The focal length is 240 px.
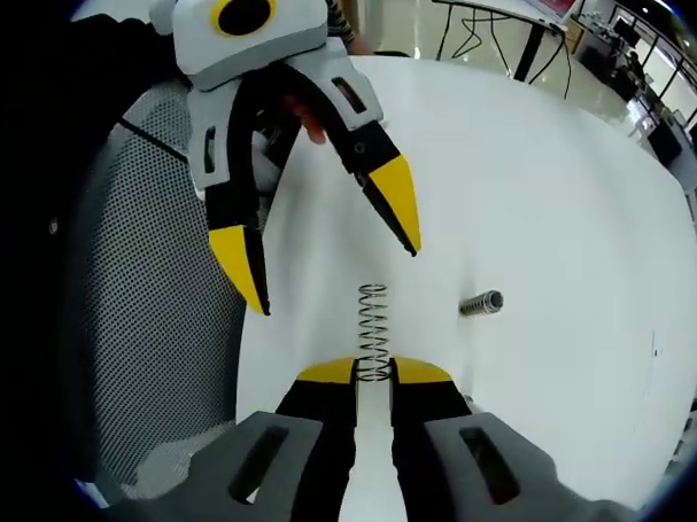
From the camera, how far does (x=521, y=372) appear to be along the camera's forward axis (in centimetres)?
16.4

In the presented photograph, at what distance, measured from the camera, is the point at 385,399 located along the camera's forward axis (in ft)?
0.58

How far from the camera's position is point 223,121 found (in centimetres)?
9.7

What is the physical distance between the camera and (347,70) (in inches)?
3.98

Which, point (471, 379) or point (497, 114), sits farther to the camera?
point (497, 114)

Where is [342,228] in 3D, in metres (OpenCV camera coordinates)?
(-0.005, -0.030, 0.226)

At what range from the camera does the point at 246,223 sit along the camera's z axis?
0.365 ft

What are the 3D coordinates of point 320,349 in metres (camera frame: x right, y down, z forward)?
(-0.024, 0.075, 0.196)

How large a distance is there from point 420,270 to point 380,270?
3.5cm

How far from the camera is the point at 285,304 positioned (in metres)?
0.21

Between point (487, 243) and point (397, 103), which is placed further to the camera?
point (397, 103)

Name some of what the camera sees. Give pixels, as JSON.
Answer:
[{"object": "loose spring", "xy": [374, 313]}]

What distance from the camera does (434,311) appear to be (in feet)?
0.63

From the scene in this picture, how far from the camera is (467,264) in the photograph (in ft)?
0.66

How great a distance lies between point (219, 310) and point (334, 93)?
0.22 meters

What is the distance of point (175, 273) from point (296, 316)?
0.12 m

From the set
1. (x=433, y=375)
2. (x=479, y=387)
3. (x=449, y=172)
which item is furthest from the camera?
(x=449, y=172)

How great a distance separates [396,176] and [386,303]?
4.63 inches
